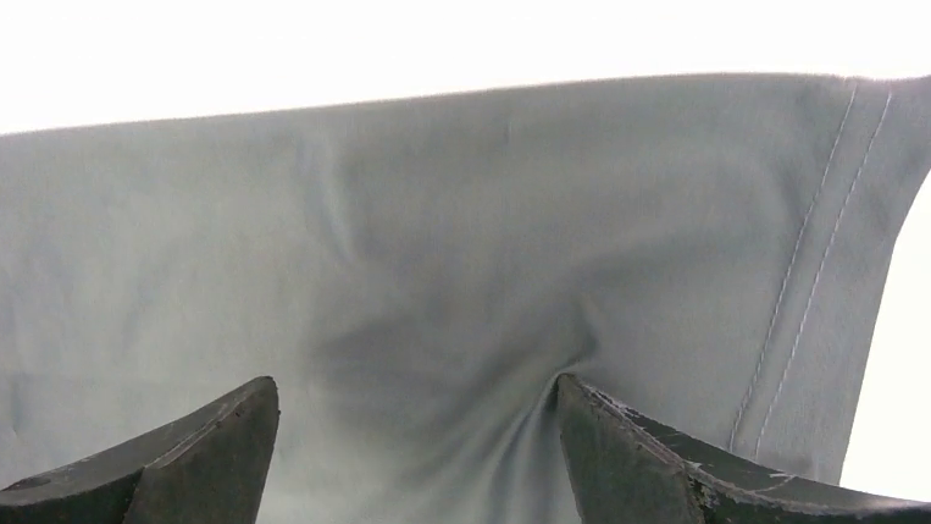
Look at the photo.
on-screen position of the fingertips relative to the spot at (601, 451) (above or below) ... Above
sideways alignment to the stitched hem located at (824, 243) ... Right 0.10 m
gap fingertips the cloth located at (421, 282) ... 0.03 m
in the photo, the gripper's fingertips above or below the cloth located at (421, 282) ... Below
